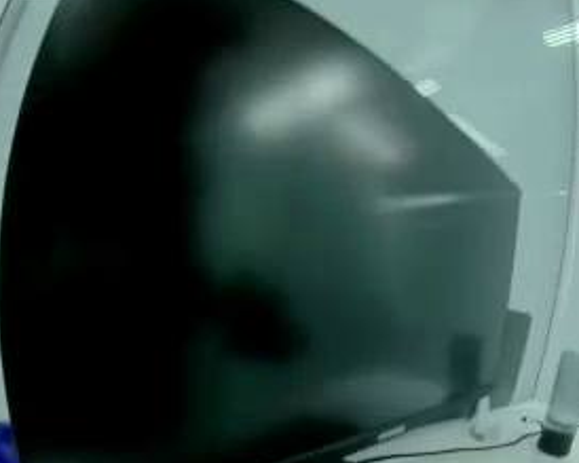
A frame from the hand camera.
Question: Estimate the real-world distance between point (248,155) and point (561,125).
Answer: 39.6 inches.

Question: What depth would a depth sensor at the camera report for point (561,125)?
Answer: 30.3 inches.

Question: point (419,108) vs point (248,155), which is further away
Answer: Point (419,108).

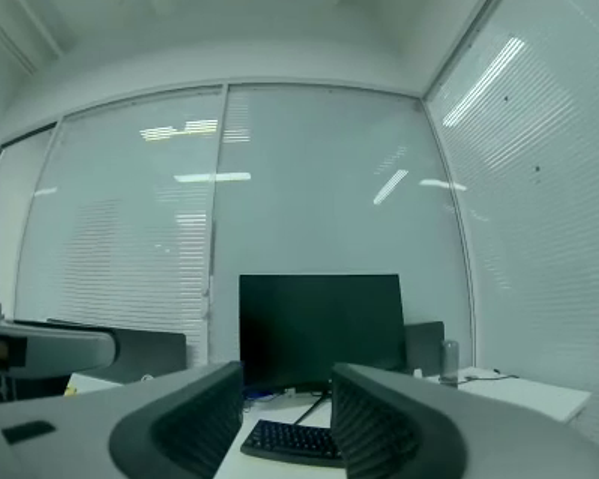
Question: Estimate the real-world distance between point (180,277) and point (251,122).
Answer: 34.3 inches.

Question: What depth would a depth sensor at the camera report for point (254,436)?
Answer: 17.6 inches.

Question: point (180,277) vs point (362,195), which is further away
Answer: Point (362,195).

